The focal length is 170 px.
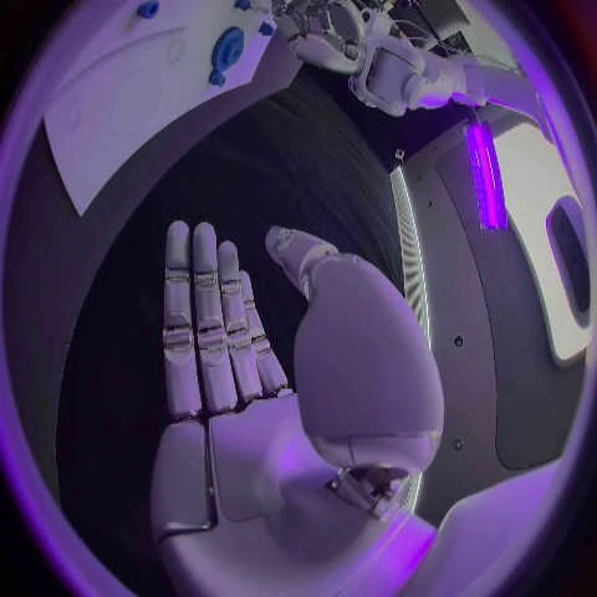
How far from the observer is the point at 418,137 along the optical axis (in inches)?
62.53

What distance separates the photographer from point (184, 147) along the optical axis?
8.66 inches

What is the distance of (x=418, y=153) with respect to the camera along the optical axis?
1.729 meters

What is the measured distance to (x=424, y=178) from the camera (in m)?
1.552
